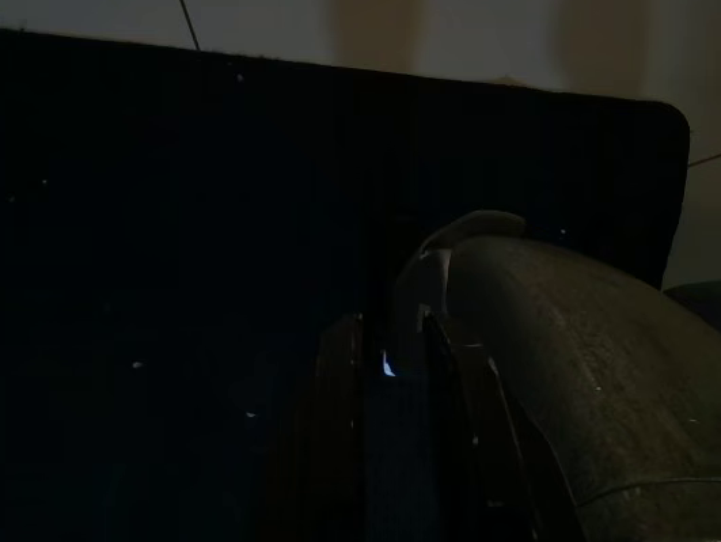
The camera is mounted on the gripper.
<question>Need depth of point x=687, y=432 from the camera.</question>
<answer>~10.2 cm</answer>
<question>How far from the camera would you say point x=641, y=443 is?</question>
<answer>~10.0 cm</answer>
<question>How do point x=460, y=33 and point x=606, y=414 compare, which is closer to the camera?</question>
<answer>point x=606, y=414</answer>
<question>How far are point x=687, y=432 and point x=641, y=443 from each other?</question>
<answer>~1.0 cm</answer>
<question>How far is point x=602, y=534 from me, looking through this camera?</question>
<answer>~9.0 cm</answer>
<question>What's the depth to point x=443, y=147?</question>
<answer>~55.7 cm</answer>
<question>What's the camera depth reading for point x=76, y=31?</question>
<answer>~49.3 cm</answer>
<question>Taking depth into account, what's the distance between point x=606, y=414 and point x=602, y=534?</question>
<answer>~2.4 cm</answer>
